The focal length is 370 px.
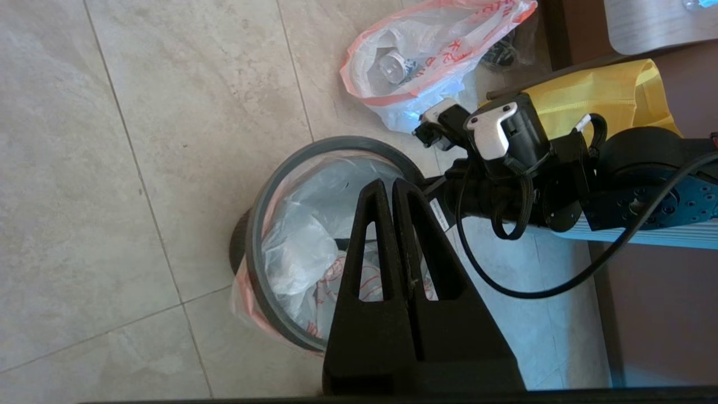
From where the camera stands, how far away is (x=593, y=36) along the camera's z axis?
875 millimetres

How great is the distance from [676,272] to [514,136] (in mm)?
1056

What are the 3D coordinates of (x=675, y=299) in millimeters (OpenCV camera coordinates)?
(882, 256, 1003)

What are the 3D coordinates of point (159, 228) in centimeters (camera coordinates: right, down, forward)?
(-32.7, 3.4, 59.3)

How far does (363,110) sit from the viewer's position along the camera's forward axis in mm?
781

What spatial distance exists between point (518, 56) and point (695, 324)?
87.1 centimetres

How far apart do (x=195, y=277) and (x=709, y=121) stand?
1.083 m

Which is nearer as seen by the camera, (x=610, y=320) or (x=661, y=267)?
(x=661, y=267)

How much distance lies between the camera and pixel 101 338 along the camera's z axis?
55.2 cm

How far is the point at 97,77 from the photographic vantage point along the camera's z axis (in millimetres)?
561

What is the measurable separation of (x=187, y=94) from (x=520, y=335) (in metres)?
1.006

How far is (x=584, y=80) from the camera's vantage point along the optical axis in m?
0.714

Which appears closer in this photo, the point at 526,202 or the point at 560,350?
the point at 526,202

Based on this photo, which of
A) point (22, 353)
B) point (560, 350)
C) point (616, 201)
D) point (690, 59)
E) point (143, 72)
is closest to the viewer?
point (616, 201)

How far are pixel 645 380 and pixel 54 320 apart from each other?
5.078 feet

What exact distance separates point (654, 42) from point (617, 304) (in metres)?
0.861

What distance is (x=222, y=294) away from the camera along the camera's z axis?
63.7 centimetres

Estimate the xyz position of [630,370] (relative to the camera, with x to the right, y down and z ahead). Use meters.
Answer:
(0.886, 0.529, 1.175)

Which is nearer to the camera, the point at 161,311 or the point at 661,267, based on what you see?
the point at 161,311

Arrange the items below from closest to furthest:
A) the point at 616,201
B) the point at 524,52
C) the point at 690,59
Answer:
the point at 616,201 < the point at 690,59 < the point at 524,52

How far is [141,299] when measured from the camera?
578mm

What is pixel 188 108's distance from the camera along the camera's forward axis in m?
0.622

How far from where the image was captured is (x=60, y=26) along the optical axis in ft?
1.774
